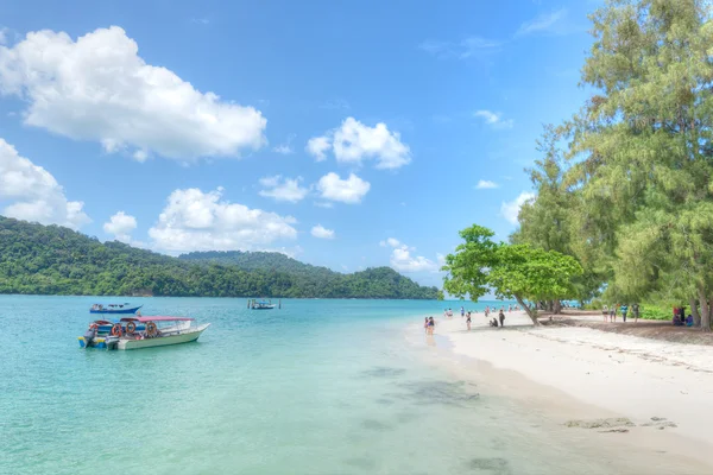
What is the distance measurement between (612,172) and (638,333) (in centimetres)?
1006

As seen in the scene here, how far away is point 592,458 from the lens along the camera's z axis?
852 cm

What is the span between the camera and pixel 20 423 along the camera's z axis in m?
13.4

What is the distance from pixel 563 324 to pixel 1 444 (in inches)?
1437

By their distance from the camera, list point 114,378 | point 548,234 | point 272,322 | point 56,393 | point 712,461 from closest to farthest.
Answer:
point 712,461
point 56,393
point 114,378
point 548,234
point 272,322

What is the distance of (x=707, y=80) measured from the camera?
22.3m

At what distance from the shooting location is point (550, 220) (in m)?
44.0

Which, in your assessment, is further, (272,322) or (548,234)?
(272,322)

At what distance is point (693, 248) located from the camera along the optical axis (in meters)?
20.9

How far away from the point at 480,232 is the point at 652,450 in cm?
2730

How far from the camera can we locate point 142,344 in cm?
3119

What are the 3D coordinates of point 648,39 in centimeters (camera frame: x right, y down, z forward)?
(1753, -1189, 2548)

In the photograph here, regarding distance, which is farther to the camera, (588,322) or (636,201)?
(588,322)

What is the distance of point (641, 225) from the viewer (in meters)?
22.2

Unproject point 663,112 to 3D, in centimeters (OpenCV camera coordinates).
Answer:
(1677, -684, 2316)

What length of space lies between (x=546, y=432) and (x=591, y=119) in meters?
23.8

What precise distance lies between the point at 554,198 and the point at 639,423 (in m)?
37.1

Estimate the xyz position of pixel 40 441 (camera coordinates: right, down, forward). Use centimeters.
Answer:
(-870, 562, 1170)

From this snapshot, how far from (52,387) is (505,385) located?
19.4m

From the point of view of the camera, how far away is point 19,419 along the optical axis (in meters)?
13.9

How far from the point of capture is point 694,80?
21906 mm

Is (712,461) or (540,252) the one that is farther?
(540,252)

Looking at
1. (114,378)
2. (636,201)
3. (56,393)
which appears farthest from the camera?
(636,201)
